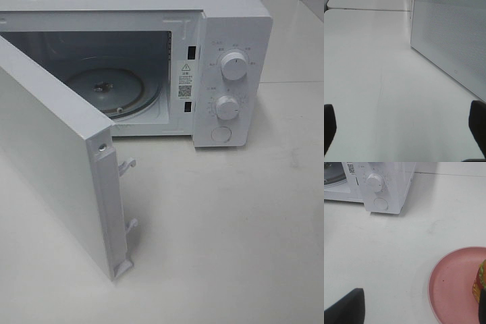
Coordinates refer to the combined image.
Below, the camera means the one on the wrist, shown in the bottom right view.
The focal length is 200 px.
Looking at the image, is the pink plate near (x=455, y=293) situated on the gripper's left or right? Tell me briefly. Should be right.
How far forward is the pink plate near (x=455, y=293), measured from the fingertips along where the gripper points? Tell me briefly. Approx. 21.7 cm.
